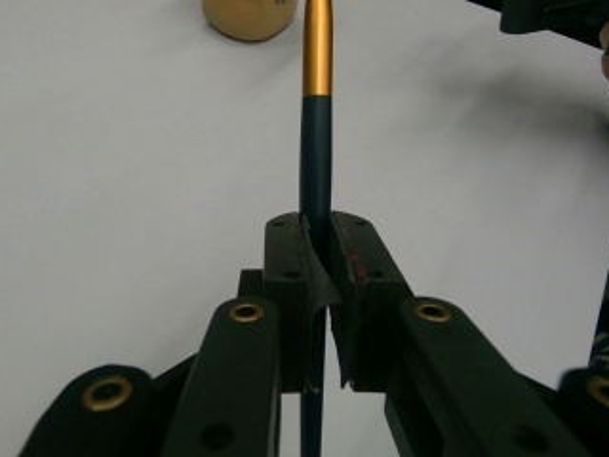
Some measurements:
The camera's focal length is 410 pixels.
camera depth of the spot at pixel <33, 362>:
17.0 cm
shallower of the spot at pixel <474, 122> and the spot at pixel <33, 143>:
The spot at pixel <33, 143>
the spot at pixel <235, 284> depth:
20.8 cm
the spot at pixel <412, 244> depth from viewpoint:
24.2 cm
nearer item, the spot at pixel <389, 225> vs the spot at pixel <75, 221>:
The spot at pixel <75, 221>
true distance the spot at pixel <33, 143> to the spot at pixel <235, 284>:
15.9 cm
